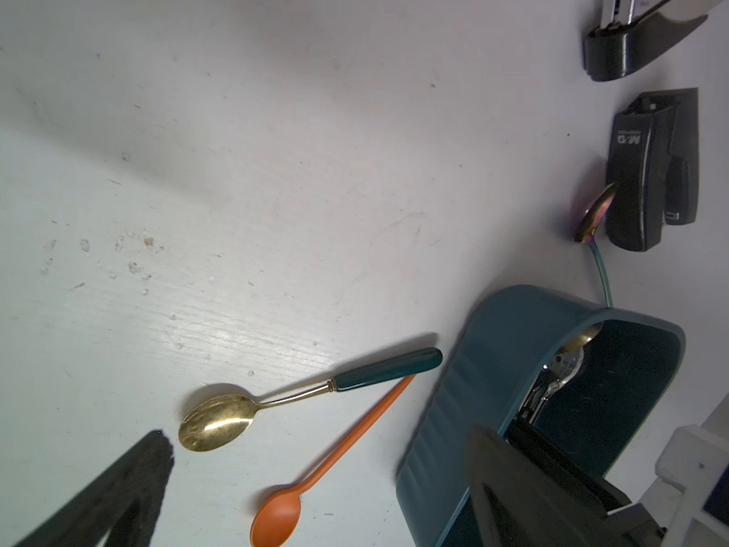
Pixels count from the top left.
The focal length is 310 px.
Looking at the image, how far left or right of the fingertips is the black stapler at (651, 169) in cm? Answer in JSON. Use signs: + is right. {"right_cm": 21.8}
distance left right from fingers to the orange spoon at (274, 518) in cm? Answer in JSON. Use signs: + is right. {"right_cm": -3.9}
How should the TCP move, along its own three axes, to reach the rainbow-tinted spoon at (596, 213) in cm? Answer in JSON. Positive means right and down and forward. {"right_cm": 20.2, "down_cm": -2.1, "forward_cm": 15.6}
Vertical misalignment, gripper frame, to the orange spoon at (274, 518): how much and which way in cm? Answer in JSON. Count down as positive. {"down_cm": 19.1}
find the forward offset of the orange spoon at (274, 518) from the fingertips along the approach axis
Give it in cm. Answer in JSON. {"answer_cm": 7.3}
